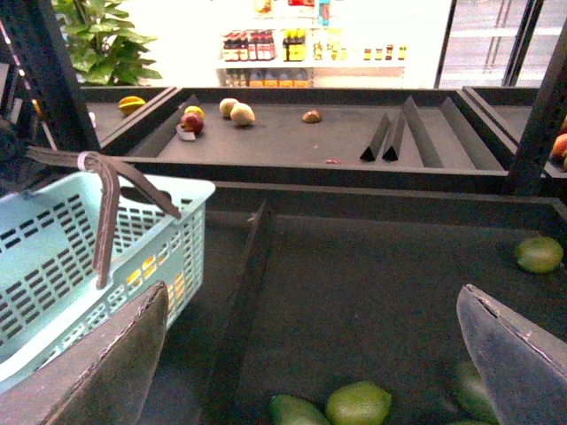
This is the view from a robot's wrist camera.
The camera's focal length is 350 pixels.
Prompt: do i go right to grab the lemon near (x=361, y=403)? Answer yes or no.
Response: yes

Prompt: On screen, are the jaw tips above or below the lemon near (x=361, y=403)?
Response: In the 2D image, the jaw tips are above the lemon near (x=361, y=403).

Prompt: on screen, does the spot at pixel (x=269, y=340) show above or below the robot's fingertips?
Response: The spot at pixel (x=269, y=340) appears below the robot's fingertips in the picture.

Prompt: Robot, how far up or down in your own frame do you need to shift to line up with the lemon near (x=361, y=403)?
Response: Move 33.6 cm down.

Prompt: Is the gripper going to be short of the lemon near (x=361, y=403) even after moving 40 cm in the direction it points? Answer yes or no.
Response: no

